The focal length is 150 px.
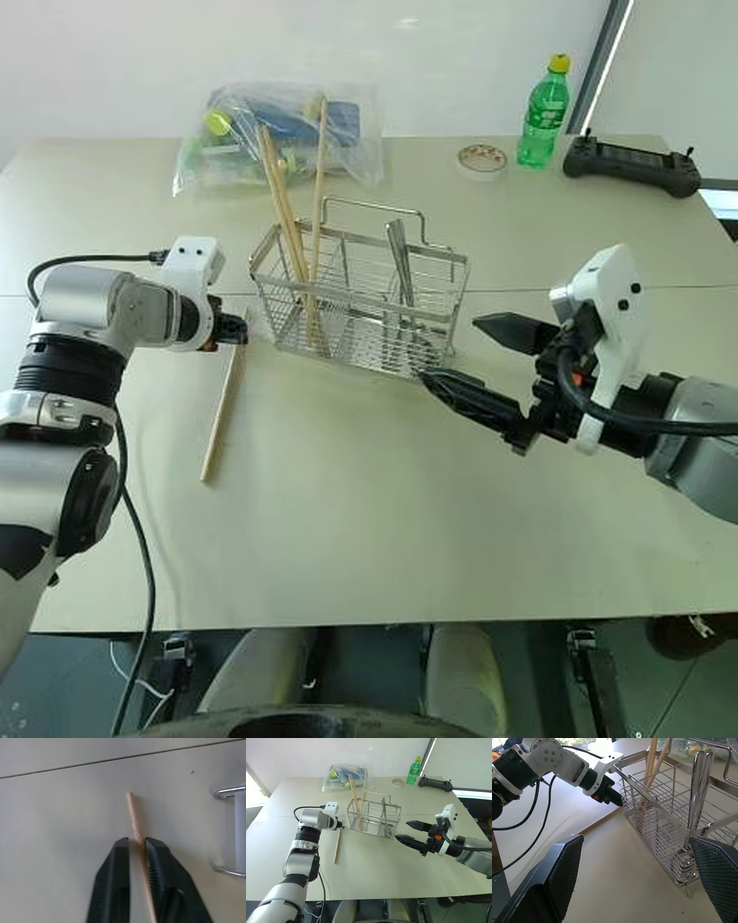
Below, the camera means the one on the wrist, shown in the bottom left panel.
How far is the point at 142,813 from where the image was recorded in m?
0.111

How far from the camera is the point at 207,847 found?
4.34 inches

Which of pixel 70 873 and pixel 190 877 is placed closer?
pixel 190 877

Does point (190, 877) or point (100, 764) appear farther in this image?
point (100, 764)

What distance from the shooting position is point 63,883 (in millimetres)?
104

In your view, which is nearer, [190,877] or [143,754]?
[190,877]

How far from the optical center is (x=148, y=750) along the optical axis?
4.77 inches

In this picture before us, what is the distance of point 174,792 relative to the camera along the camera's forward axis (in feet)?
0.381

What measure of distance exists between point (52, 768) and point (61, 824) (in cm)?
4.6

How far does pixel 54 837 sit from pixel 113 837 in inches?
1.67

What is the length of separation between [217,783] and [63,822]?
4.79 inches

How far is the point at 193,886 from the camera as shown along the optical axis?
6.5 centimetres

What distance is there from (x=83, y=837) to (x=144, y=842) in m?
0.044

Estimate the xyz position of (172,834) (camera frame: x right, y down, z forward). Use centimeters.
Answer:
(3.6, 0.3, 11.0)

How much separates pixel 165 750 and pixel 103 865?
0.346 feet

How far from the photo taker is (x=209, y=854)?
109 mm

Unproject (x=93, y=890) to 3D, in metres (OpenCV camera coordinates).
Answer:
(-0.012, 0.025, 0.062)

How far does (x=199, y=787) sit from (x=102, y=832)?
0.082 meters

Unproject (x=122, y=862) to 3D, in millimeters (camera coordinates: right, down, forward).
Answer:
(0, 15, 70)

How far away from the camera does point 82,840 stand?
0.357ft

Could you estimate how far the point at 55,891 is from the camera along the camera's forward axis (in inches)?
4.08
